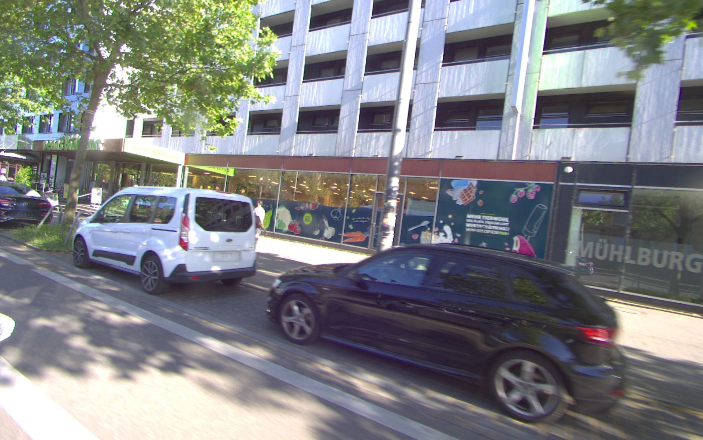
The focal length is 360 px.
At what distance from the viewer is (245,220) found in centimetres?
681

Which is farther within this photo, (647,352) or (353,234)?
(353,234)

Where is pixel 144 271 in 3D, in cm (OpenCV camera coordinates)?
(-355, 68, 616)

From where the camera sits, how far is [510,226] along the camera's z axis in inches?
481

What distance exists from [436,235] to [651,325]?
22.2ft

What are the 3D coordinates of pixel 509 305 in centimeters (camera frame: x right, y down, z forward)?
(144, 67, 333)

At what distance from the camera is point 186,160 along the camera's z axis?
71.3ft

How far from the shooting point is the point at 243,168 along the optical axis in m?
19.1

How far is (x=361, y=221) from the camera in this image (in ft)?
49.9

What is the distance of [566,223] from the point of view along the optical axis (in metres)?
11.4

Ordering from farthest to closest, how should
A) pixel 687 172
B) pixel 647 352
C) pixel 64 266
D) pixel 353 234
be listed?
pixel 353 234 > pixel 687 172 > pixel 64 266 > pixel 647 352

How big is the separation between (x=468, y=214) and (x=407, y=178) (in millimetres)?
2789

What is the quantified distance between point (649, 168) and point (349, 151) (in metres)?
11.9

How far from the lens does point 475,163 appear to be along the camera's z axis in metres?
12.9

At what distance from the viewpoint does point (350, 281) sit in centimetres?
419

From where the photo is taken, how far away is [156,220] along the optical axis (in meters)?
6.17

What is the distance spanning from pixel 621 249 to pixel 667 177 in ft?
7.34

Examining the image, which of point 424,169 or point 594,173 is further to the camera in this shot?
point 424,169

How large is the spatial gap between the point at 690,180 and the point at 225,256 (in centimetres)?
1216

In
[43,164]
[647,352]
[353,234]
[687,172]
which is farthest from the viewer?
[43,164]

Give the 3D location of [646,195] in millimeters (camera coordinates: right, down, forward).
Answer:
(9274, -1036, 11420)

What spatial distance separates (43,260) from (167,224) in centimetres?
441

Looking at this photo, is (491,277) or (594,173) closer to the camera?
(491,277)
